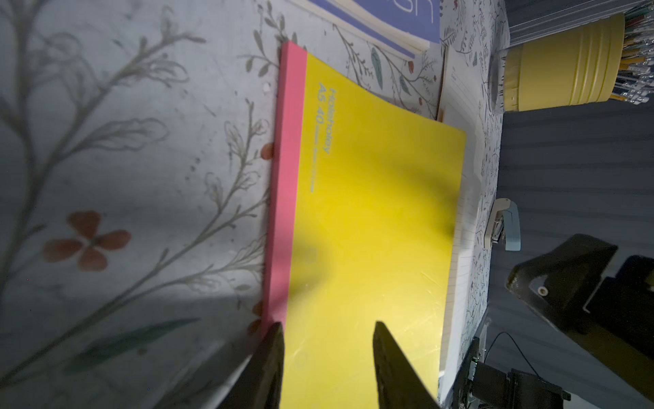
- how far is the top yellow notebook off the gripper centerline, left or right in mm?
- right 25 mm
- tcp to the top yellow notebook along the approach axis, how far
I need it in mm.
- 71 mm
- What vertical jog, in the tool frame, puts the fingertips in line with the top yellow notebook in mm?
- up 47 mm
